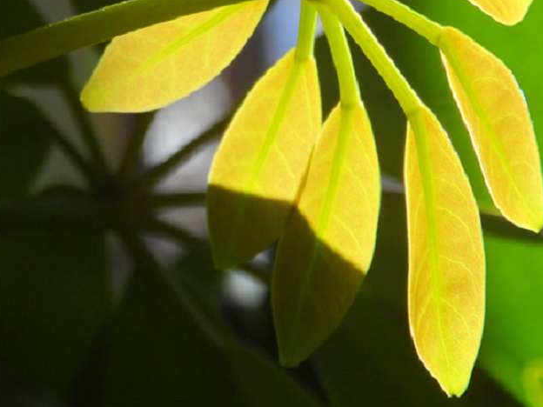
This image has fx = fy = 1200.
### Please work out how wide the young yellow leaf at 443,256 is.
approximately 0.012 m

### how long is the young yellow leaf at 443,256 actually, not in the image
approximately 0.047 m

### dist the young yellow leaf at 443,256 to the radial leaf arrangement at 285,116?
approximately 0.040 m

